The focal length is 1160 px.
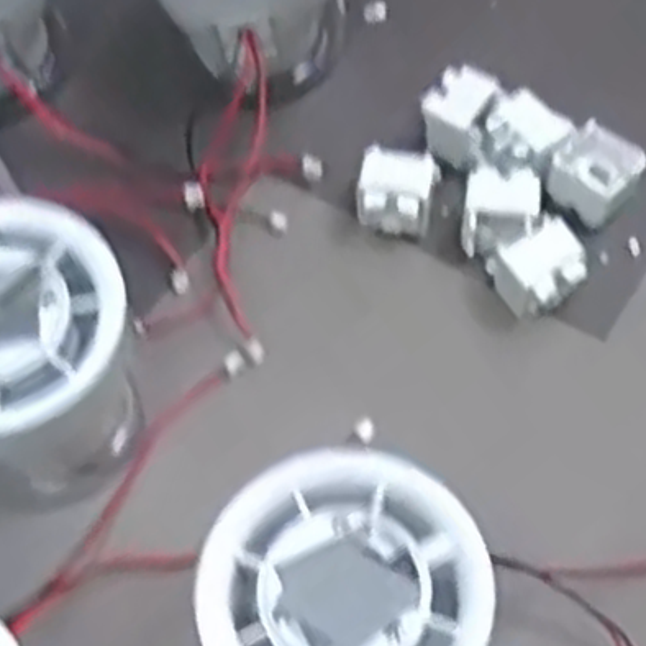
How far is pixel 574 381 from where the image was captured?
304 millimetres

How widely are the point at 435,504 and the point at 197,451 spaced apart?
8.9cm

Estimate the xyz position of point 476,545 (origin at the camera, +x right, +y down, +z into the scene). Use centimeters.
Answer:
(3.1, 4.5, 23.0)

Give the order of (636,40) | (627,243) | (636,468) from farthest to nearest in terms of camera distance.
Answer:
(636,40) → (627,243) → (636,468)

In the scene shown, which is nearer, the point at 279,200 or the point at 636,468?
the point at 636,468

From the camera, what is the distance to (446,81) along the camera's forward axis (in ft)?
1.09

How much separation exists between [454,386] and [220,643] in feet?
0.36

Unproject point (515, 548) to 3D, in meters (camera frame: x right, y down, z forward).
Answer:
(0.048, 0.057, 0.289)

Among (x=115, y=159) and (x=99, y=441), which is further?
(x=115, y=159)

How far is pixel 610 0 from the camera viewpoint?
0.36m

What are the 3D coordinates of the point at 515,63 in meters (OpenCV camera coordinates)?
(0.058, -0.078, 0.352)

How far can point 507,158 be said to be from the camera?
0.32m

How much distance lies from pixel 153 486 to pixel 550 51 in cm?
17.6

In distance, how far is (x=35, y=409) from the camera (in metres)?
0.25

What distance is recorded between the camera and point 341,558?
0.23m

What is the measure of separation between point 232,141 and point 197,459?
9.3 centimetres

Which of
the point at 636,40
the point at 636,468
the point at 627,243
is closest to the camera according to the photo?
the point at 636,468

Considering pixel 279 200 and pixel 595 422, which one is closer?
pixel 595 422

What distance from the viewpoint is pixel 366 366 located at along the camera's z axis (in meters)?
0.31

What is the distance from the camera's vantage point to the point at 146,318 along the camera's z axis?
0.32 m

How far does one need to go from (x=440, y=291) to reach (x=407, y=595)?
0.372 ft

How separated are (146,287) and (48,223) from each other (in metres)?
0.05

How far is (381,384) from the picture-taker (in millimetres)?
309
